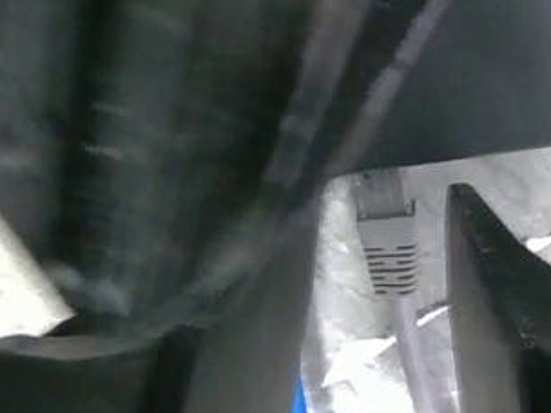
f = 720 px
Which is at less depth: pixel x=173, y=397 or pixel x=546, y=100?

pixel x=173, y=397

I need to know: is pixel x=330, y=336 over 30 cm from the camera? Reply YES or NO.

NO

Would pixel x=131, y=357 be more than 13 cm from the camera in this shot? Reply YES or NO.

NO

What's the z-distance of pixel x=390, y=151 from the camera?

approximately 14.3 cm

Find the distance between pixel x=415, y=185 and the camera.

approximately 17.1 cm

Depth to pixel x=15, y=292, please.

approximately 20.4 cm

